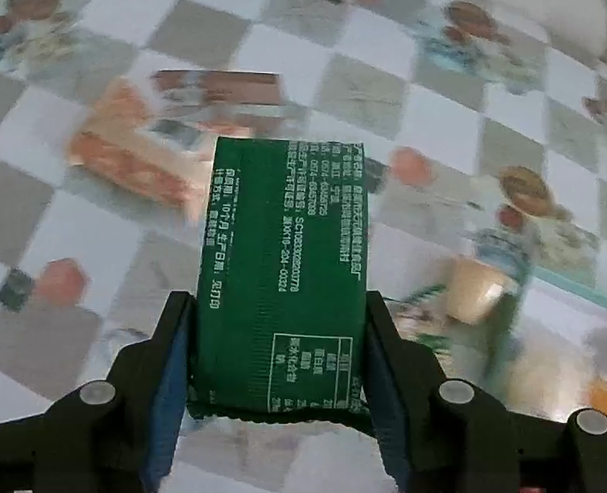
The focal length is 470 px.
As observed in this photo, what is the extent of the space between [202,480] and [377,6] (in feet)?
1.270

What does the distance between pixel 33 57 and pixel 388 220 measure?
28.8 centimetres

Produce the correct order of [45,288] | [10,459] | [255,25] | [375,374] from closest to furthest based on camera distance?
[10,459] < [375,374] < [45,288] < [255,25]

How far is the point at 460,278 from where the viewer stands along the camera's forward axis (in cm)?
28.5

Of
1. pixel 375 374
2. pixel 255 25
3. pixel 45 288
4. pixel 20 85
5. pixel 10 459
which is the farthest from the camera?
pixel 255 25

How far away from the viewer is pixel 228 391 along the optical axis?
0.103m

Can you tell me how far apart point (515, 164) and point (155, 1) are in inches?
12.59

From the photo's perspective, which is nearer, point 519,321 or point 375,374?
point 375,374

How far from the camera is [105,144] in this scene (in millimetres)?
260

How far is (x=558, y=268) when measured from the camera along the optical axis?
1.091 feet

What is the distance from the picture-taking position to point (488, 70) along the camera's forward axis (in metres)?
0.377

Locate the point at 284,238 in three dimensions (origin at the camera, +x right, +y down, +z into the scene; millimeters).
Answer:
(-5, -2, 112)

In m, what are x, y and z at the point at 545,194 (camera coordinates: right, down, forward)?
(0.199, -0.036, 0.350)

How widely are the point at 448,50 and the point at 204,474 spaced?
1.225 feet

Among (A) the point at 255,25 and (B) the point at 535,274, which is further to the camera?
(A) the point at 255,25

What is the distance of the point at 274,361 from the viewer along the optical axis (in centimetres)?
10.5

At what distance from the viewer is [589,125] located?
38.7 cm

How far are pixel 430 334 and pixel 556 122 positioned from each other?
237 millimetres

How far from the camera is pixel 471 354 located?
0.300m

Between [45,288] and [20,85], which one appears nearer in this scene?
[45,288]

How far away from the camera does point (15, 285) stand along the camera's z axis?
0.825 feet

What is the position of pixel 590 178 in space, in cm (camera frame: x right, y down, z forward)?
(26.0, -5.2, 36.7)

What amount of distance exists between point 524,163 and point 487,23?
0.490 ft
